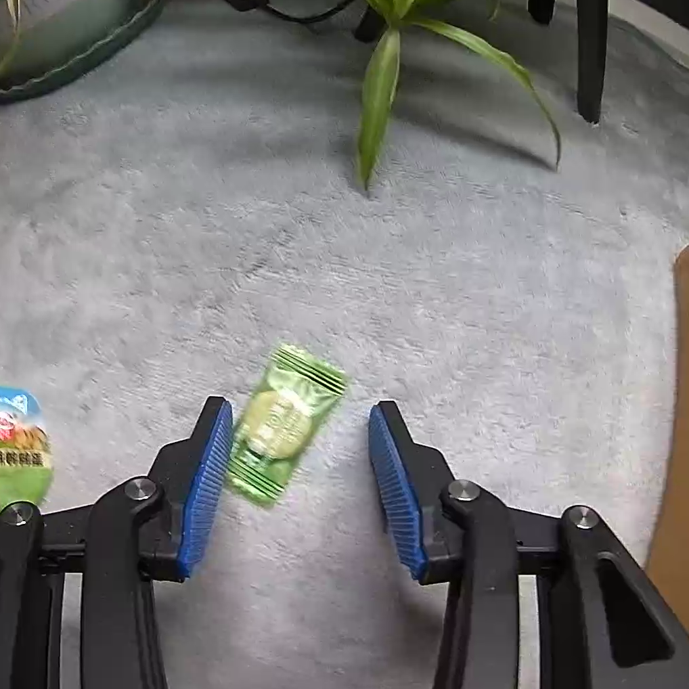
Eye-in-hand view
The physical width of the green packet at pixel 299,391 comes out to 1 inch.
